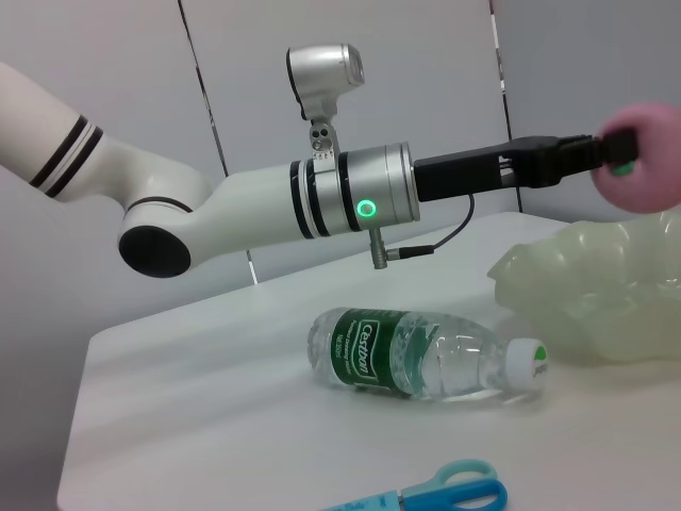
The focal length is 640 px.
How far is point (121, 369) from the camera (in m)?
0.658
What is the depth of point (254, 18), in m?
0.800
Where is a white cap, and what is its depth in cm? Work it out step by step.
Location: (526, 353)
Edge pixels: (526, 339), (526, 391)
Size in the image = 391 - 339 = 52 px
True size ≈ 3.3 cm
Depth = focal length * true size / size in the image = 640 * 3.3 / 52 = 40.6 cm
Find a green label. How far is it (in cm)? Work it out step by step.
Location: (363, 332)
Edge pixels: (363, 385), (369, 310)
Size in the image = sqrt((369 - 363)^2 + (385 - 310)^2) = 75 px
True size ≈ 5.6 cm
Depth = focal length * true size / size in the image = 640 * 5.6 / 75 = 47.8 cm
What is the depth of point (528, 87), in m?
0.856
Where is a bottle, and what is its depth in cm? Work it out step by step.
Location: (433, 356)
Edge pixels: (425, 397), (430, 313)
Size in the image = sqrt((430 - 425)^2 + (397 - 313)^2) = 84 px
True size ≈ 5.9 cm
Depth = focal length * true size / size in the image = 640 * 5.9 / 84 = 45.0 cm
